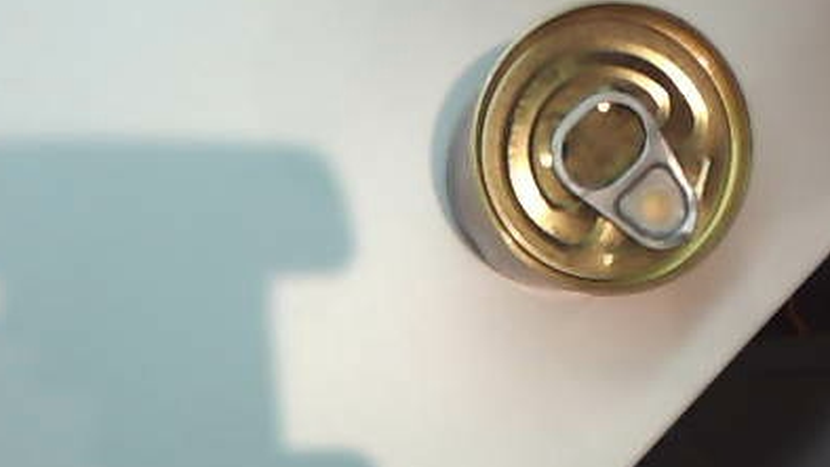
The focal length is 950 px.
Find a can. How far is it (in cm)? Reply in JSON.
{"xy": [601, 163], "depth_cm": 18.2}
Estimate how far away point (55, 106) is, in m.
0.200
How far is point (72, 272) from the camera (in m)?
0.202
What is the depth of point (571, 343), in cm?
21.8
